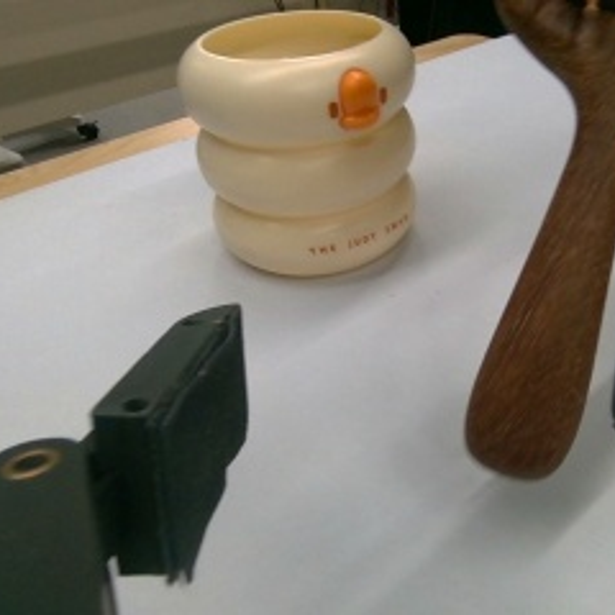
Ignore everything else; how wide is the orange duck bill? Give it in millimeters.
17 millimetres.
Okay, the orange duck bill versus the handle: which one's closer to the camera?
The handle.
